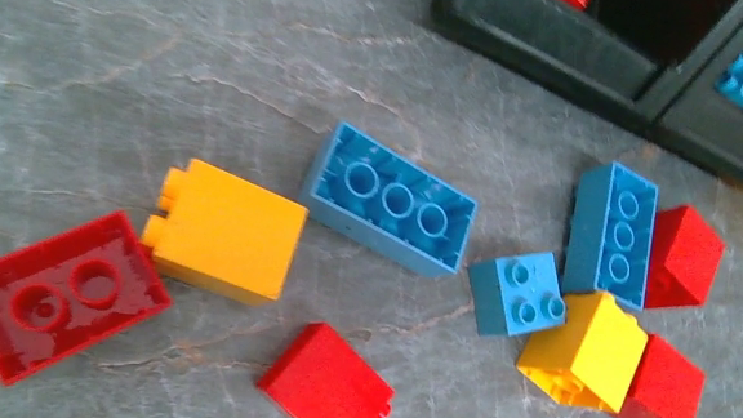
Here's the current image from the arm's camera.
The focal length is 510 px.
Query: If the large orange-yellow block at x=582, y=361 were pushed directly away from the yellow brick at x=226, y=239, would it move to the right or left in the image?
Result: Right
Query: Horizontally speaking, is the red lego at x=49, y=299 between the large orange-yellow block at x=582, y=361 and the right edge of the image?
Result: No
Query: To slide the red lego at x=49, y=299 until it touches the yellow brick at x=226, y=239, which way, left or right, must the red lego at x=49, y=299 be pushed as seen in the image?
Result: Right
